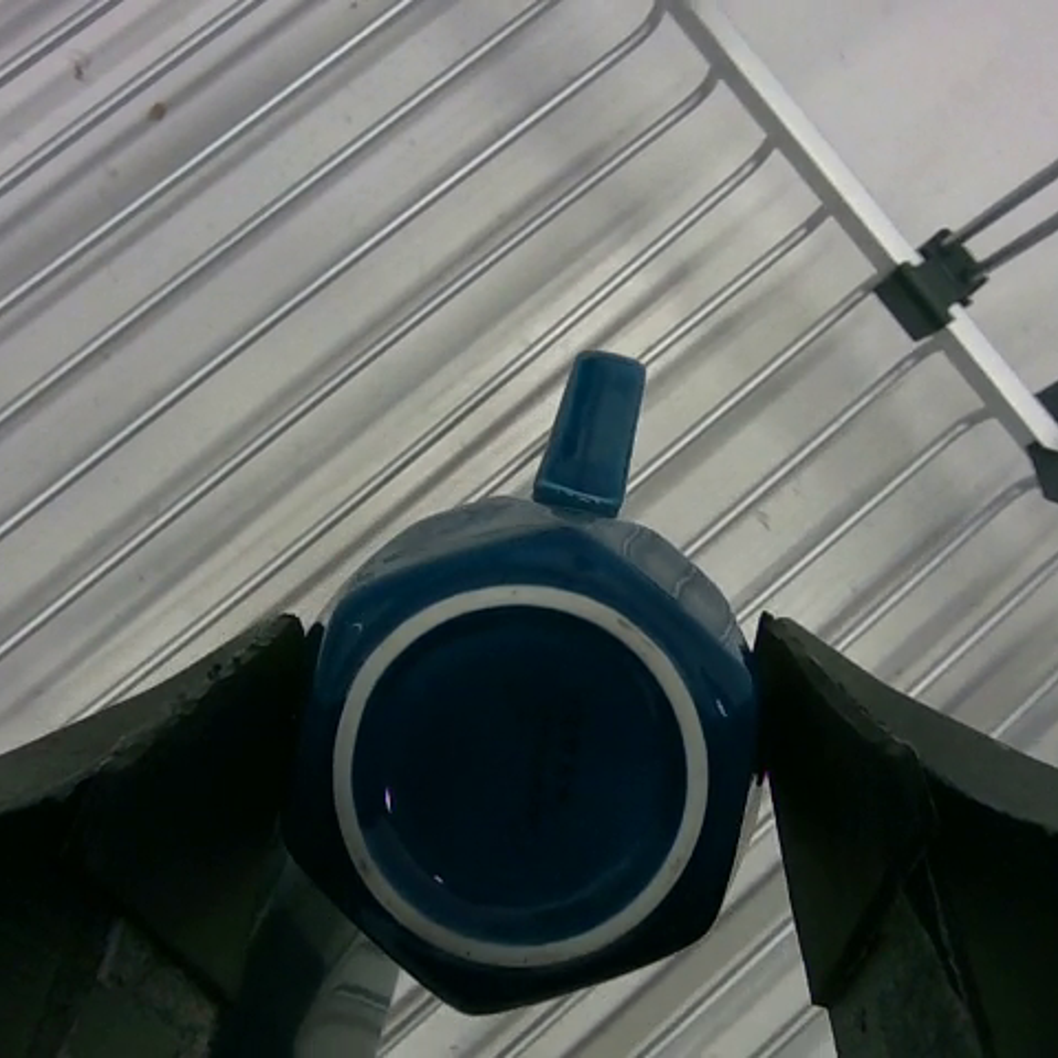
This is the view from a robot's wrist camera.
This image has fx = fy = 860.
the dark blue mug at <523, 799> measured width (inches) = 2.6
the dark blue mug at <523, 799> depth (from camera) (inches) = 4.4
